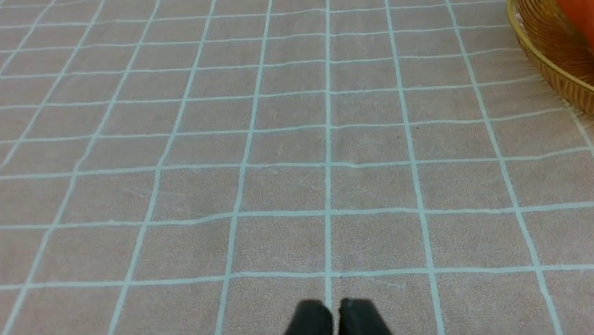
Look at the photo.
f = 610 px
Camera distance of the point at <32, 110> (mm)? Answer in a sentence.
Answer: The camera sees the point at <32, 110> at a depth of 416 mm.
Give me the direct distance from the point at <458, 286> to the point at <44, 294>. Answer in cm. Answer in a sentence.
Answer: Measured point to point, the point at <458, 286> and the point at <44, 294> are 19.1 cm apart.
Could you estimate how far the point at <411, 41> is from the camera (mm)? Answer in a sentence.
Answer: The point at <411, 41> lies at roughly 448 mm from the camera.
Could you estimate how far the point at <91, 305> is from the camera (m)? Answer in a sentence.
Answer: Measured from the camera, the point at <91, 305> is 0.283 m away.
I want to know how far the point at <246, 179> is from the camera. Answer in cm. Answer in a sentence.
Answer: Along the camera's viewing axis, the point at <246, 179> is 34.1 cm out.
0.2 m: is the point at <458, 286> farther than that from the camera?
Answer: yes
